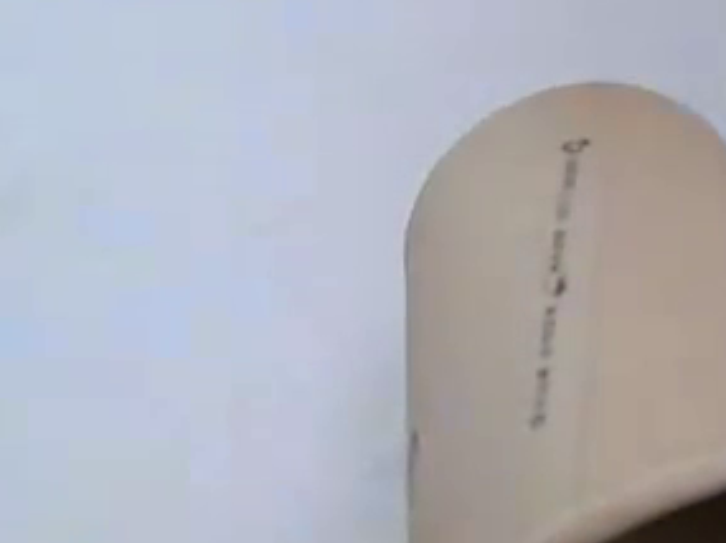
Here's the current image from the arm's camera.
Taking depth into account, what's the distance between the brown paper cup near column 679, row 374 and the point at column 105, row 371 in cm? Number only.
20.6
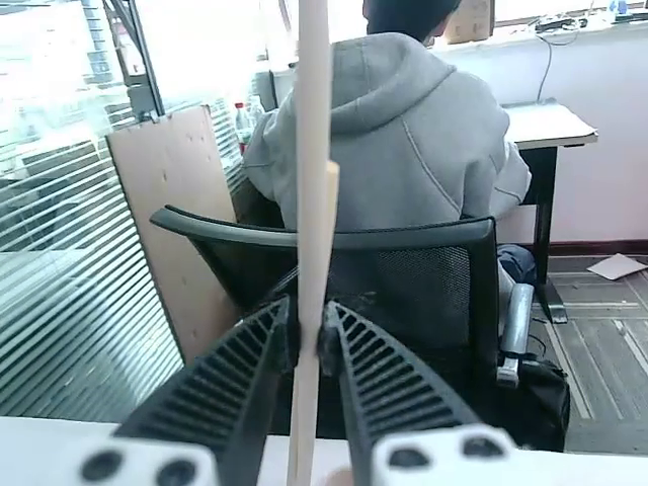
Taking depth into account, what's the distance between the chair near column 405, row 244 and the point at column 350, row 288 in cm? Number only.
17.5
